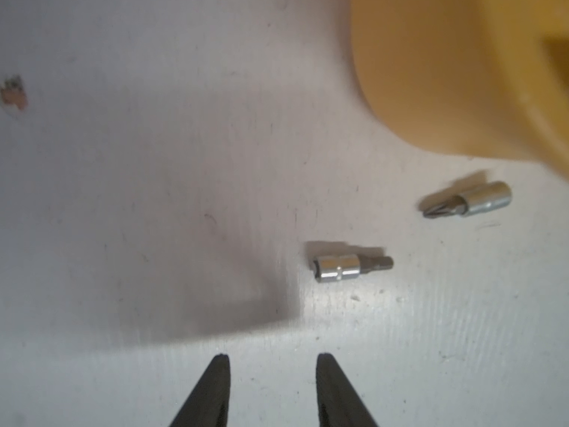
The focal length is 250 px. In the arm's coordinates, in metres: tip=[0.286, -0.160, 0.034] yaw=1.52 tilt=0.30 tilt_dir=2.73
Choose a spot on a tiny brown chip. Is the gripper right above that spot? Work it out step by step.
Tiny brown chip: at (13, 96)
Spot straight below the gripper: (247, 327)
Offset right in the picture ~ -0.079 m
Offset up in the picture ~ 0.087 m
Picture right, in the arm's axes = (cos(yaw), sin(yaw)) = (cos(1.52), sin(1.52)) = (0.051, 0.999)
Picture up, in the arm's axes = (-sin(yaw), cos(yaw)) = (-0.999, 0.051)
Move = offset right * picture right + offset up * picture up = -0.079 * (0.051, 0.999) + 0.087 * (-0.999, 0.051) = (-0.091, -0.074) m
Goal = tip + move = (0.286, -0.160) + (-0.091, -0.074) = (0.195, -0.234) m
Length of the move = sqrt((-0.091)**2 + (-0.074)**2) = 0.117 m
Lined up (within 0.02 m)? 0.117 >= 0.02, so no
